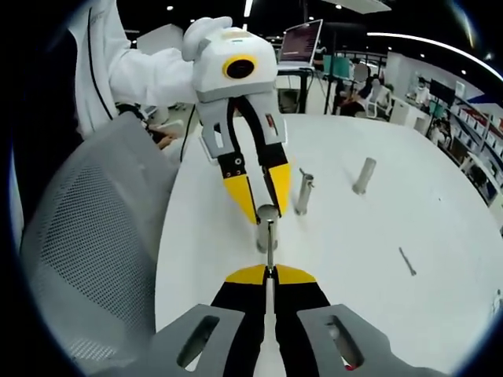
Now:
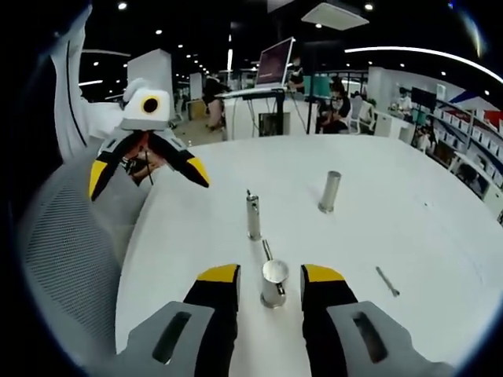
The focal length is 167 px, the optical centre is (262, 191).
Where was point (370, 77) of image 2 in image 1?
[389, 62]
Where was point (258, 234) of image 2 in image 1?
[305, 209]
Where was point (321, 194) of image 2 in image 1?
[355, 177]
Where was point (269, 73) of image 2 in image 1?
[295, 51]
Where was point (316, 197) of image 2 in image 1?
[350, 179]
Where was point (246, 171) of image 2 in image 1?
hidden
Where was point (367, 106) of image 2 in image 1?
[385, 91]
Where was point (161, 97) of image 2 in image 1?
moved
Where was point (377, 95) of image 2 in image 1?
[395, 81]
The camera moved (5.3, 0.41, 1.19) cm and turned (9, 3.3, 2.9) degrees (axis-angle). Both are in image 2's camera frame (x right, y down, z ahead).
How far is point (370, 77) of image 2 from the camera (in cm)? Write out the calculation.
Match in image 1: (389, 62)
Lens distortion: too large to triangulate
Depth by eye ≈ 353.3 cm
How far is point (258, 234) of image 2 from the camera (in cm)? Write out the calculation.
Match in image 1: (305, 209)
Lens distortion: small
Corrected for the turn = (305, 209) rotated by (-9, -3.3, -2.9) degrees = (297, 234)
Shift in x = 297 - 258 = 39 px
Pixels from centre = 297 - 262 = 35 px
Depth = (focal length × move right - pixels from centre × move ahead) / shift = (167 × 5.3 - 35 × 1.19) / 39 = (885.1 - 41.65) / 39 = 843.45 / 39 = 21.6 cm
